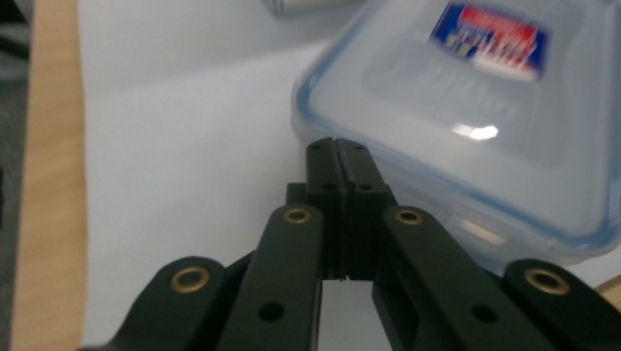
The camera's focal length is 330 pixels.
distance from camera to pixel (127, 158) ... 7.1 in
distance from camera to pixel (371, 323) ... 5.6 in
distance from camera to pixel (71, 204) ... 6.5 in
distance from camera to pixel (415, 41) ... 6.0 in
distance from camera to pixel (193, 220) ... 6.4 in
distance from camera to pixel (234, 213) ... 6.5 in
